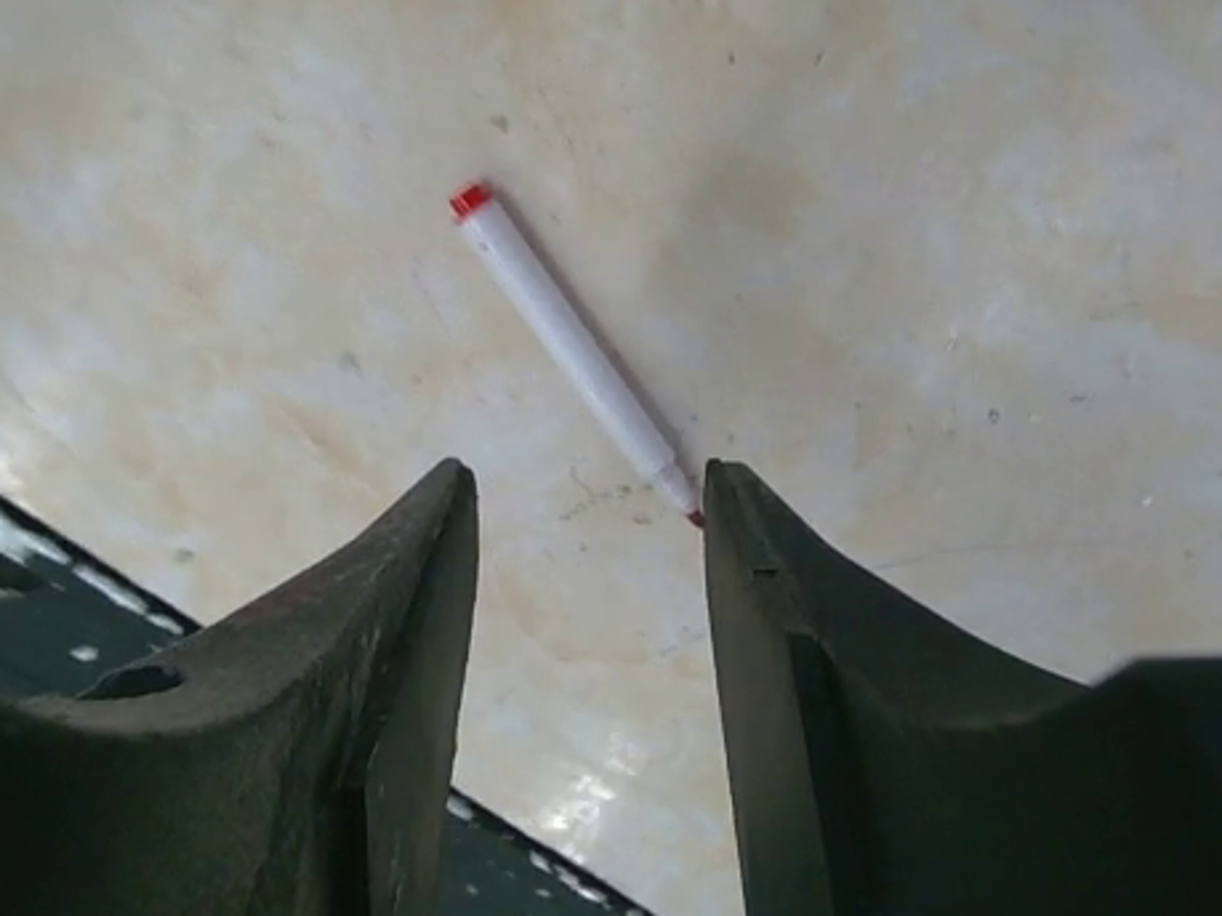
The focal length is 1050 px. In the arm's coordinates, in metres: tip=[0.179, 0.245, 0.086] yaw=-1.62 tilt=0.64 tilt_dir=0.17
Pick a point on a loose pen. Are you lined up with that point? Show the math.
Loose pen: at (563, 336)
Where the gripper would land if lowered vertically: (655, 345)
Gap right in the picture: about -0.020 m
Gap up in the picture: about 0.001 m
Picture right, in the arm's axes = (cos(yaw), sin(yaw)) = (cos(-1.62), sin(-1.62)) = (-0.049, -0.999)
Picture up, in the arm's axes = (-sin(yaw), cos(yaw)) = (0.999, -0.049)
Move = gap right * picture right + gap up * picture up = -0.020 * (-0.049, -0.999) + 0.001 * (0.999, -0.049) = (0.002, 0.020) m
New position = tip + move = (0.179, 0.245) + (0.002, 0.020) = (0.181, 0.265) m
Length of the move = sqrt(0.002^2 + 0.020^2) = 0.02010 m
Lined up (within 0.02 m)? 0.02010 >= 0.02, so no
